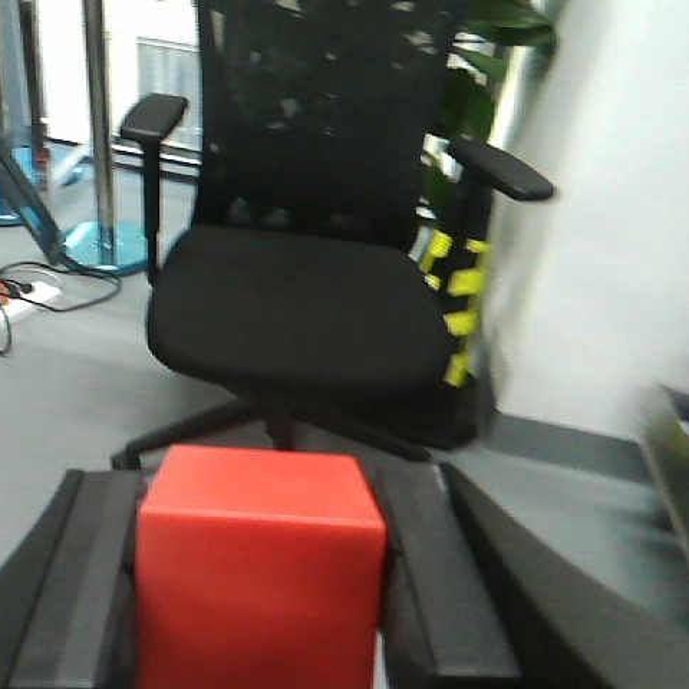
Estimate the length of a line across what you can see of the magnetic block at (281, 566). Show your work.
Physical size ≈ 3.1 cm
Edges: (135, 566), (381, 566)
Size in the image = 381 - 135 = 246 px
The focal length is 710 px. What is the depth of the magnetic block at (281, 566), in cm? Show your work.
Depth = focal length * physical size / size in the image = 710 * 3.1 / 246 = 8.9 cm
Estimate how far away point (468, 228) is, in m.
1.244
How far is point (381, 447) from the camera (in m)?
1.477
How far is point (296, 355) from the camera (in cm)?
108.1
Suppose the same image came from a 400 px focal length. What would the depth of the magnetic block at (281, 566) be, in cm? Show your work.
Depth = focal length * physical size / size in the image = 400 * 3.1 / 246 = 5.0 cm
